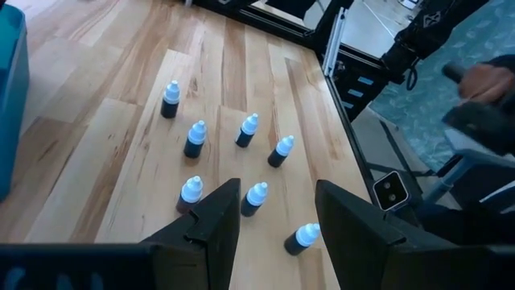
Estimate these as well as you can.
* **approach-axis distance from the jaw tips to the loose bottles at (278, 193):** 18 cm.
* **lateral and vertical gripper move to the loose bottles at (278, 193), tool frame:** Right by 1 cm; down by 11 cm.
